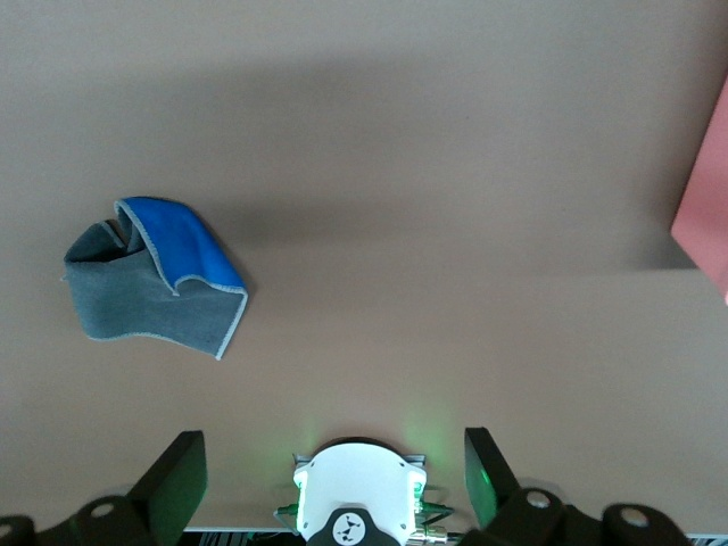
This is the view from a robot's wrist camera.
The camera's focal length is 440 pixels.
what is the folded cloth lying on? a plain beige-grey surface
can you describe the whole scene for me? a rumpled blue and grey-blue cloth with a light edge lies on a plain beige-grey surface, over on the left. part of a pink object with straight edges pokes in from the right. the gripper's dark fingers and a white part with a green glow are along the bottom.
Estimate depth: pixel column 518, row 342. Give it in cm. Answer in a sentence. I'd say 49.5 centimetres.
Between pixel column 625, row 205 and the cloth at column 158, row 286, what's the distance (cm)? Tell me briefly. Somewhere around 45.7 centimetres.
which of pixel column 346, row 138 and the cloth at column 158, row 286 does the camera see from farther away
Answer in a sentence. It's the cloth at column 158, row 286.
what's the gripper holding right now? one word nothing
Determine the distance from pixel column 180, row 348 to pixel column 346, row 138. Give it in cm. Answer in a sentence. I'd say 32.5 centimetres.
